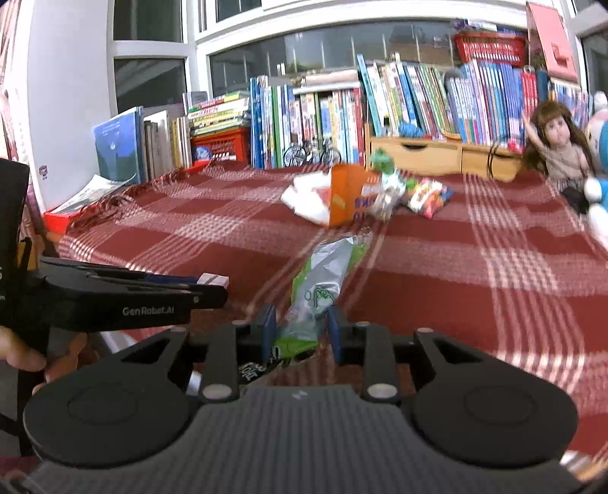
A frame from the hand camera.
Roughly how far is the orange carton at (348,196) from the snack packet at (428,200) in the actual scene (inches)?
5 inches
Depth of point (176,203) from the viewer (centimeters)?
54 centimeters
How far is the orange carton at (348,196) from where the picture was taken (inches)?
14 inches
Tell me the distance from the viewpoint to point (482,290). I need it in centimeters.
21 centimeters
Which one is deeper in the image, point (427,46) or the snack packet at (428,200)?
point (427,46)
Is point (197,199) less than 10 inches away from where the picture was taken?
no
